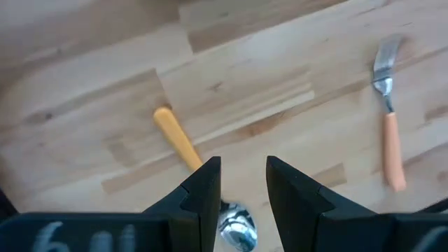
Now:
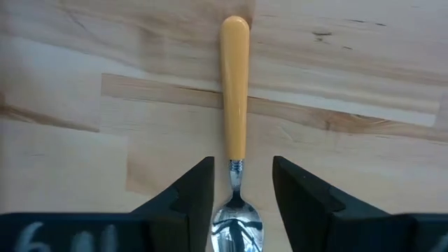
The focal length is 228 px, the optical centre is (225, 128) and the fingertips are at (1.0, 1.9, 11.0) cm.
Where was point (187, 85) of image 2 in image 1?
[155, 159]
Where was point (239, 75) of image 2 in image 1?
[181, 138]
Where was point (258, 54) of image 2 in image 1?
[187, 119]
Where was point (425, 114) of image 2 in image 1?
[305, 93]
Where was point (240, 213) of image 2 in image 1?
[228, 212]
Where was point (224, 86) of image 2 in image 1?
[176, 149]
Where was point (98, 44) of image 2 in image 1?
[89, 169]
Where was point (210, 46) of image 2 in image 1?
[154, 131]
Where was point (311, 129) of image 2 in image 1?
[243, 141]
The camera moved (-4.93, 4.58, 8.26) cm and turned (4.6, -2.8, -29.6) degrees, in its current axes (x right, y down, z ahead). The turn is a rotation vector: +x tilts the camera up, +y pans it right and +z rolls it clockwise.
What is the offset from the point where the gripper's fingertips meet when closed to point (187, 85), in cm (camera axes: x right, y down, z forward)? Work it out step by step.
Match in image 1: (155, 159)
Lens distortion: small
Corrected for the turn = (155, 159) rotated by (-4.6, 2.8, 29.6) degrees = (155, 141)
Parallax in y = 141 - 85 = 56 px
Pixels from centre = 141 - 128 = 13 px
Depth = (focal length * move down - pixels from centre * move ahead) / parallax = (228 * 4.58 - 13 * 8.26) / 56 = (1044.24 - 107.38) / 56 = 936.86 / 56 = 16.7 cm
Right of the camera = (x - centre x) * depth / focal length = (187 - 225) * 16.7 / 228 = -2.8 cm
Down from the camera = (y - centre y) * depth / focal length = (85 - 128) * 16.7 / 228 = -3.1 cm
Offset = (right, down, depth) - fingertips = (-2.8, -3.1, 16.7) - (1.0, 1.9, 11.0) = (-3.8, -5.0, 5.7) cm
Would closing now pinch that exact spot? no
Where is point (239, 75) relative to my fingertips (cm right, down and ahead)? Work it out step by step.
Match in image 1: (181, 138)
Lens distortion: small
Corrected for the turn = (181, 138) rotated by (-4.6, 2.8, 29.6) degrees = (188, 135)
Parallax in y = 135 - 75 = 60 px
Pixels from centre = 135 - 128 = 7 px
Depth = (focal length * move down - pixels from centre * move ahead) / parallax = (228 * 4.58 - 7 * 8.26) / 60 = (1044.24 - 57.82) / 60 = 986.42 / 60 = 16.4 cm
Right of the camera = (x - centre x) * depth / focal length = (239 - 225) * 16.4 / 228 = 1.0 cm
Down from the camera = (y - centre y) * depth / focal length = (75 - 128) * 16.4 / 228 = -3.8 cm
Offset = (right, down, depth) - fingertips = (1.0, -3.8, 16.4) - (1.0, 1.9, 11.0) = (0.0, -5.7, 5.4) cm
Would closing now pinch that exact spot? no
